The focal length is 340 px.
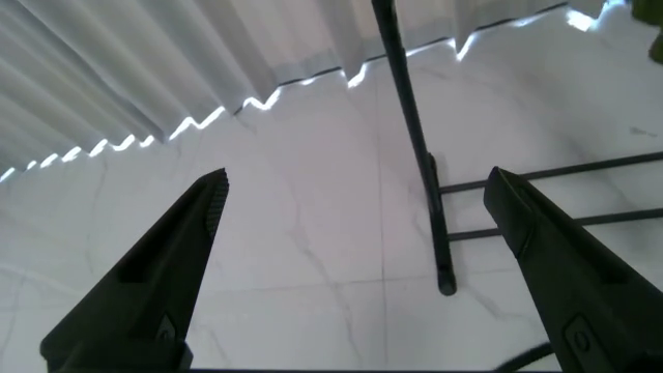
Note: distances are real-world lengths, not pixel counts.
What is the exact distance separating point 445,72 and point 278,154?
669 millimetres

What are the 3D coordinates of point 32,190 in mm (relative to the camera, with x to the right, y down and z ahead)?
(-1563, 13, 1754)

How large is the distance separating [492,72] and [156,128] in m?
1.393

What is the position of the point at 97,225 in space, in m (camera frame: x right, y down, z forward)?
(-0.970, 0.158, 1.398)

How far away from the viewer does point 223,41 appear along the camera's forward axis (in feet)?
3.978

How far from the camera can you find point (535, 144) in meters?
0.908

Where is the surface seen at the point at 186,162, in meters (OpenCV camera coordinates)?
(-0.601, -0.108, 1.420)

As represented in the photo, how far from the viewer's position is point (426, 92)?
1.157 meters

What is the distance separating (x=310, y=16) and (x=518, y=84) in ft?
2.400

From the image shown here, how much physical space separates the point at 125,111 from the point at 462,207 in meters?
1.383

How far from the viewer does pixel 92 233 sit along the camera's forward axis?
54.34 inches

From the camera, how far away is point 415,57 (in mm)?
1275

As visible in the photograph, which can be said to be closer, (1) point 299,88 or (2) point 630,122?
(2) point 630,122

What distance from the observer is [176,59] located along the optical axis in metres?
1.281

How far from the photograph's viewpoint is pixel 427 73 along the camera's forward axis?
3.972ft

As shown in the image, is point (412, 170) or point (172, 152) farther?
point (172, 152)

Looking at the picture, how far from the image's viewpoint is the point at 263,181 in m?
1.196

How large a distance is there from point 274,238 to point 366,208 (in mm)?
302

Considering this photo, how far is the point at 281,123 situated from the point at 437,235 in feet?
2.559

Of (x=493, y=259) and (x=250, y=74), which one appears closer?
(x=493, y=259)

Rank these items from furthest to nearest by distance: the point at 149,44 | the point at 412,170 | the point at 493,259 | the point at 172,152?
the point at 172,152 → the point at 149,44 → the point at 412,170 → the point at 493,259

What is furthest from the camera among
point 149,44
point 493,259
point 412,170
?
point 149,44

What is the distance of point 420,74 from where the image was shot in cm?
122.0
